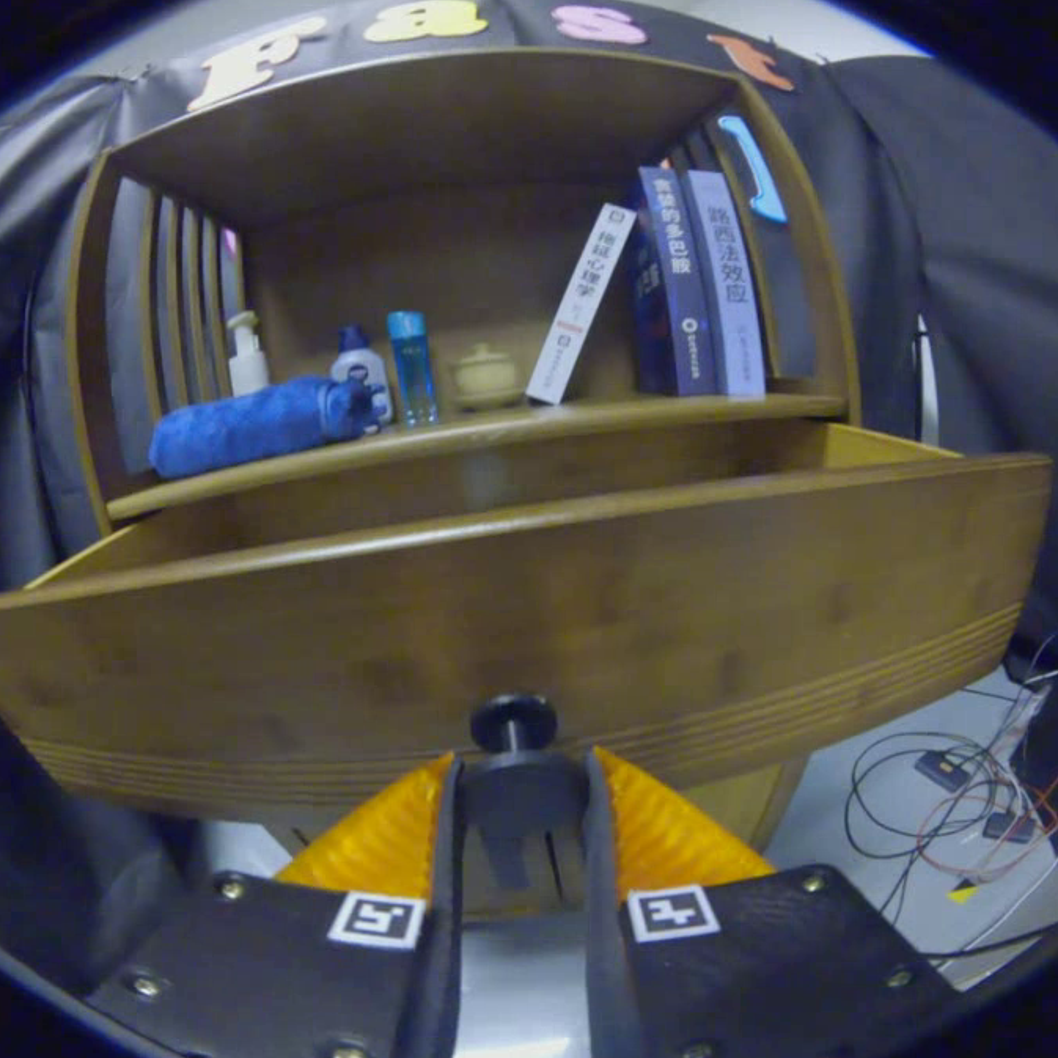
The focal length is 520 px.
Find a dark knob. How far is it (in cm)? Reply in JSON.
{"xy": [514, 723], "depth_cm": 15.0}
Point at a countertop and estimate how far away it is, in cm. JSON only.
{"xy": [481, 437], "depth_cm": 28.6}
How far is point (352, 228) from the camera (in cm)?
49.7
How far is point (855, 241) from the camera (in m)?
0.602
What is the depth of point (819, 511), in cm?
14.0
